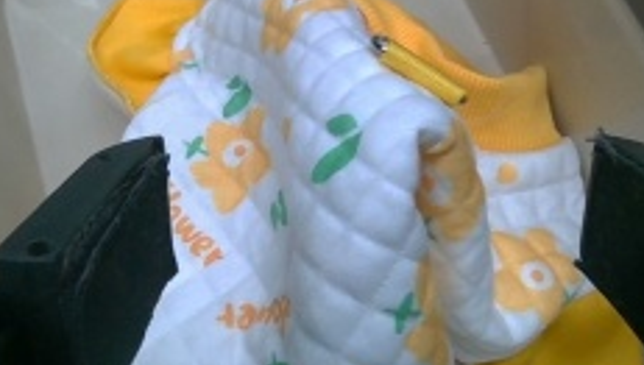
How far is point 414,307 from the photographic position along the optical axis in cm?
11.7

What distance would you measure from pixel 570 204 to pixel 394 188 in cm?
9.8

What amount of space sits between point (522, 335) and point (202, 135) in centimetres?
10.2

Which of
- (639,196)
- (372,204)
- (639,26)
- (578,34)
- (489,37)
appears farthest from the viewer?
(489,37)

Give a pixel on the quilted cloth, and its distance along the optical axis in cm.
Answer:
[338, 224], 11.6 cm

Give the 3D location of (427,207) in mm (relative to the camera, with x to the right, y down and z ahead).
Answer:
(22, 5, 127)

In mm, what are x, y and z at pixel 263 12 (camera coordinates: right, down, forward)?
(-16, -47, 166)

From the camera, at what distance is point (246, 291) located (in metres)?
0.149

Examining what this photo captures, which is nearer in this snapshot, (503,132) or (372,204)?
(372,204)

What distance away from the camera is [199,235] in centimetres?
16.2

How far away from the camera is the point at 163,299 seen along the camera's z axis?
0.501 feet

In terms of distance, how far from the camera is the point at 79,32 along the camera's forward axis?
0.239 m

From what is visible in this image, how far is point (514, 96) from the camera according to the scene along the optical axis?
175 millimetres

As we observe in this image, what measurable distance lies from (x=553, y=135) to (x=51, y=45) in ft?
0.628

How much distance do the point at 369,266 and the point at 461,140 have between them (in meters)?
0.030

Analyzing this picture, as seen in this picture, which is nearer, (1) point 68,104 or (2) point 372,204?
(2) point 372,204

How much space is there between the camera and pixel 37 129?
23.0 centimetres

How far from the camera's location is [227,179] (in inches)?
6.63
